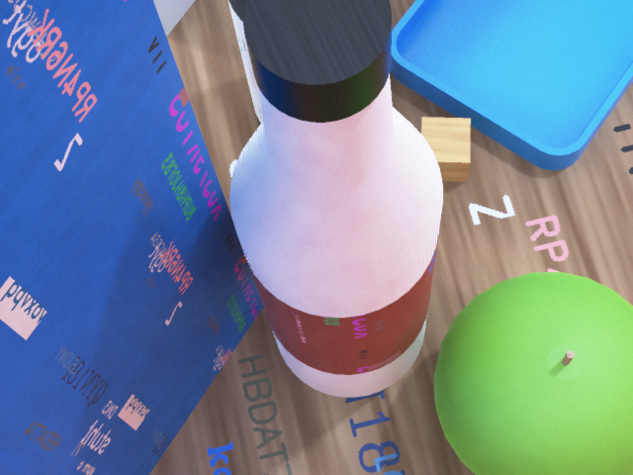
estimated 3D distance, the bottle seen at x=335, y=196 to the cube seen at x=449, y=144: 0.182 m
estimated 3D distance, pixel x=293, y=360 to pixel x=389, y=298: 0.098 m
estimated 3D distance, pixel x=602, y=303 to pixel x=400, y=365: 0.081 m
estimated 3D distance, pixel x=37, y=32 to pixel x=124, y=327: 0.133 m
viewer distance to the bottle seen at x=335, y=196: 0.268 m
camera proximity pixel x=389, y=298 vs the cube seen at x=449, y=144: pixel x=389, y=298
